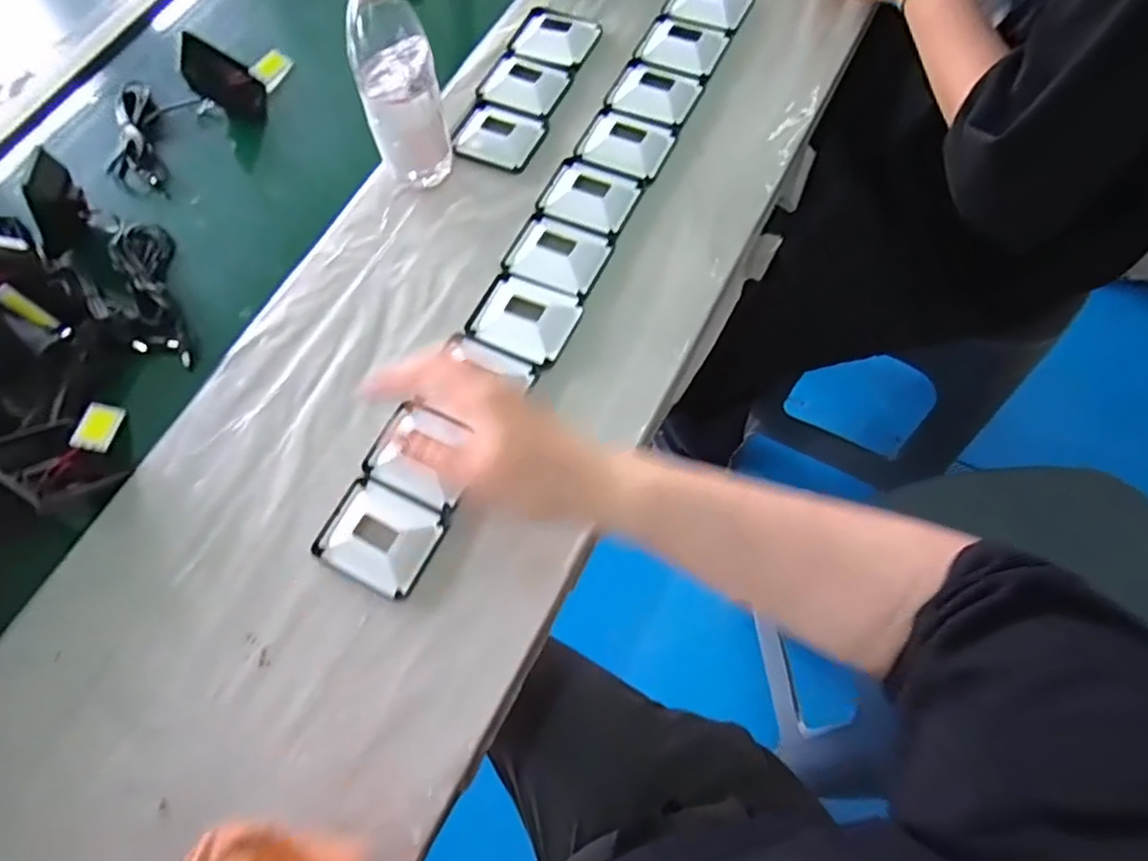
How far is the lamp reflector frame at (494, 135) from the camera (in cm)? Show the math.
Opposite edges: (460, 127), (536, 151)
Real size ~ 7.3 cm
Size in pixels = sqrt((536 - 460)**2 + (151 - 127)**2) = 80 px
Focal length ~ 600 px
Distance = focal length * real size / size in pixels = 600 * 7.3 / 80 = 54.8 cm
